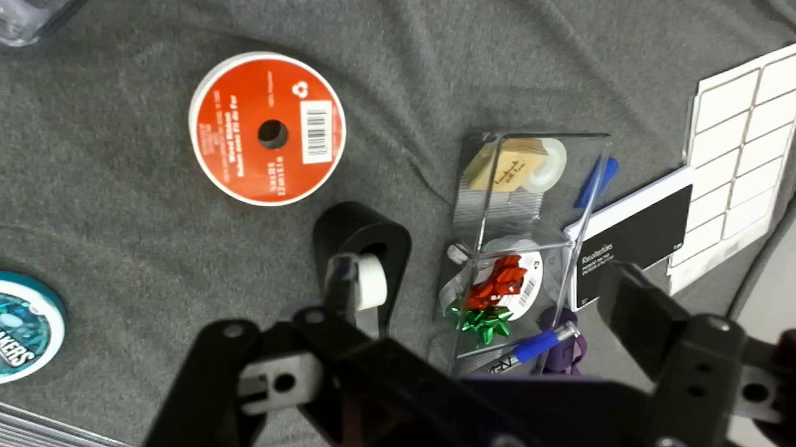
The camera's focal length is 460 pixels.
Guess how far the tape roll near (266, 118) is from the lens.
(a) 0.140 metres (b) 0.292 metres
(b)
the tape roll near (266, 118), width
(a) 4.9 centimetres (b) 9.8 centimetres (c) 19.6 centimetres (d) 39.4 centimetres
(b)
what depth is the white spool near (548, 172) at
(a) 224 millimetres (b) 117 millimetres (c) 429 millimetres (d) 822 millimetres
(c)
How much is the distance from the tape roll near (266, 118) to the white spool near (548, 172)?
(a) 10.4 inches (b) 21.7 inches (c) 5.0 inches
(a)
